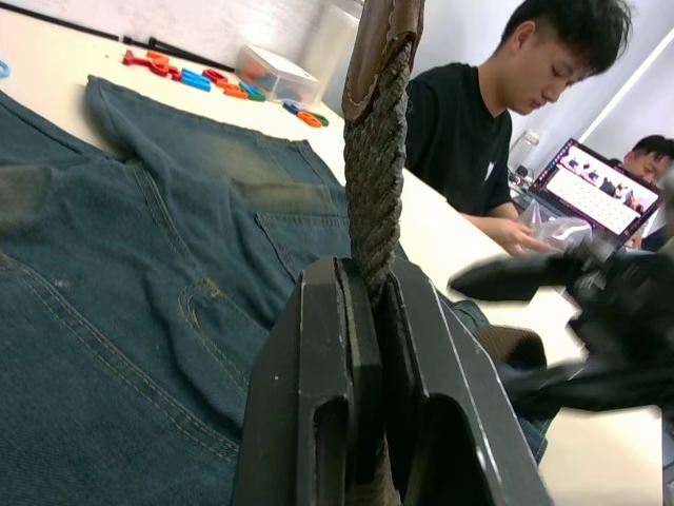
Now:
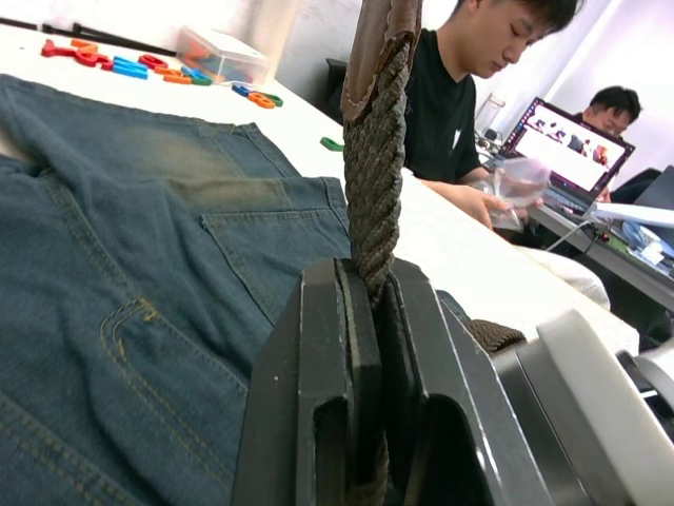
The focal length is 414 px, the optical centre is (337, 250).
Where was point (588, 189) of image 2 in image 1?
[617, 232]
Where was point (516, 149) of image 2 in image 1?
[547, 187]
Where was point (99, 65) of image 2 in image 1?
[170, 76]
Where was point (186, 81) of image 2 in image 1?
[243, 96]
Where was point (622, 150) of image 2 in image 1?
[656, 196]
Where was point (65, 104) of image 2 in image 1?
[143, 107]
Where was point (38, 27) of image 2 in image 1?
[119, 39]
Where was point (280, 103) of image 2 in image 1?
[326, 123]
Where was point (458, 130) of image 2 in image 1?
[492, 163]
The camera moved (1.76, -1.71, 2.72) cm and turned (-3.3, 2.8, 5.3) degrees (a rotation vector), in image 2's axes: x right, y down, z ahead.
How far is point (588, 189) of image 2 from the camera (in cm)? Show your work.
Same point in image 1: (617, 232)
Lens distortion: small
Corrected for the turn = (617, 232) rotated by (3.3, -2.8, -5.3) degrees = (586, 185)
Disparity in y = 185 - 189 = -4 px, too small to triangulate
Estimated depth ≈ 143.4 cm
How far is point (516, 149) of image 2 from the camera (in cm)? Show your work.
Same point in image 1: (547, 187)
Lens distortion: small
Corrected for the turn = (547, 187) rotated by (3.3, -2.8, -5.3) degrees = (517, 146)
Disparity in y = 146 - 149 = -3 px, too small to triangulate
Estimated depth ≈ 154.4 cm
